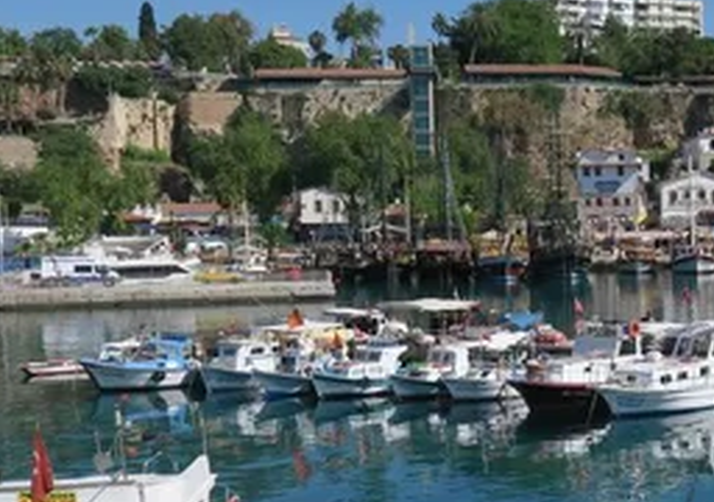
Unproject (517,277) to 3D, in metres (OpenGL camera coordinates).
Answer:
(10.53, -1.76, -76.63)

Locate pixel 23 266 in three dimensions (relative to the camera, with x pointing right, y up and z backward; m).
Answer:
(-19.95, -0.92, -74.91)

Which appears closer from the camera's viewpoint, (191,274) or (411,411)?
(411,411)

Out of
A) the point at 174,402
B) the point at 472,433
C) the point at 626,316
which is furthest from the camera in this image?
the point at 626,316

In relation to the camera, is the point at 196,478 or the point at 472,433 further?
the point at 472,433

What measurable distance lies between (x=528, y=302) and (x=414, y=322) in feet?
50.1

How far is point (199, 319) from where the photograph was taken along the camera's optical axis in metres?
60.3

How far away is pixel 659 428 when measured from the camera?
31.3 meters

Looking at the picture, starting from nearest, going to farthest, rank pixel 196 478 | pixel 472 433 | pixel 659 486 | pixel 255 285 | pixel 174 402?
pixel 196 478, pixel 659 486, pixel 472 433, pixel 174 402, pixel 255 285

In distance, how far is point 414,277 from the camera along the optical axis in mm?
78678

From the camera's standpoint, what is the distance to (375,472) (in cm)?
2779

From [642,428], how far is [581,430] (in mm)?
1685

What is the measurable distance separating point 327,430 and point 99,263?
41268 millimetres

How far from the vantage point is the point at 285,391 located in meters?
37.7

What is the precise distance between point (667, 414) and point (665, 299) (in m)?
31.8

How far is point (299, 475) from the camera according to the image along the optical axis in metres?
27.8

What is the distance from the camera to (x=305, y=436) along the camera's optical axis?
1269 inches

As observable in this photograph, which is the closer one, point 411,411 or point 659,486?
point 659,486

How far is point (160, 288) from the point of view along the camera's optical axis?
2698 inches

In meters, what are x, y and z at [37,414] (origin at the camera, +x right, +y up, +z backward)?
(-9.21, -4.77, -36.13)

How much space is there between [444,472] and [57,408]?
47.6 ft

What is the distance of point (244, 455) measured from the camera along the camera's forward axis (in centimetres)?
3018

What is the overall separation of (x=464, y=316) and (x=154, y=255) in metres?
30.5
